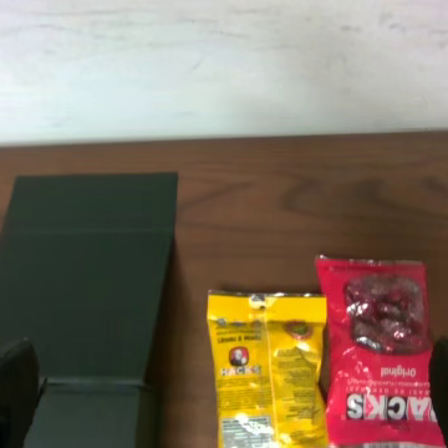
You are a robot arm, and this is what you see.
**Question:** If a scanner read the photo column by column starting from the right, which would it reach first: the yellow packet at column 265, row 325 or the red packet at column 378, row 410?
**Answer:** the red packet

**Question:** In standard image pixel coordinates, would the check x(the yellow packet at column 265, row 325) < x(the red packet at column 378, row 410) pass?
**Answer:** yes

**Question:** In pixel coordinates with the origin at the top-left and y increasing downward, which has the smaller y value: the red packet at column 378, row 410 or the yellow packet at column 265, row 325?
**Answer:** the yellow packet

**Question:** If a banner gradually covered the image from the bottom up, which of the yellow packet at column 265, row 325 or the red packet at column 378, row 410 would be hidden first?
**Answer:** the red packet

